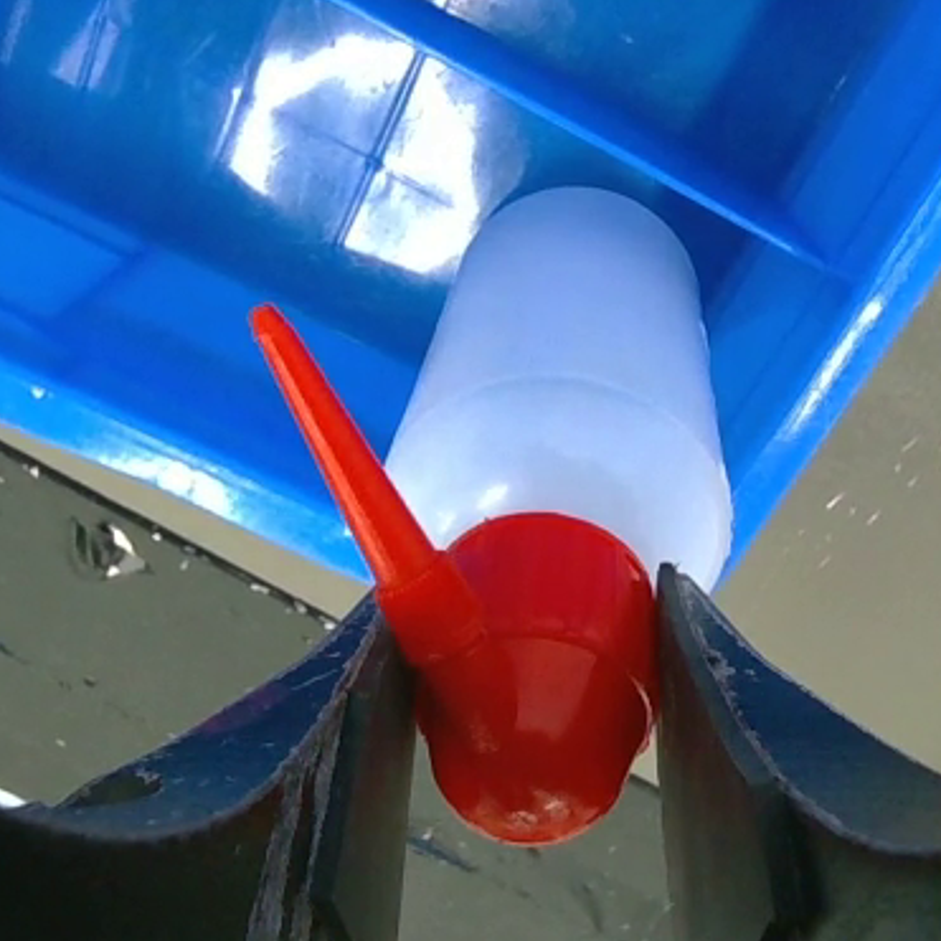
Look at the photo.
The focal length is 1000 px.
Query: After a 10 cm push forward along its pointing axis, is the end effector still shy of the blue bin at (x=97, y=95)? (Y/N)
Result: Y
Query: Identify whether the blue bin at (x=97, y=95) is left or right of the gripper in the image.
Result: Left
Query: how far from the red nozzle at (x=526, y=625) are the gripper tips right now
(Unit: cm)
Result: 3.0 cm
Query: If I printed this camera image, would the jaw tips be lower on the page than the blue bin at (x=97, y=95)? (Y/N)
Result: Y
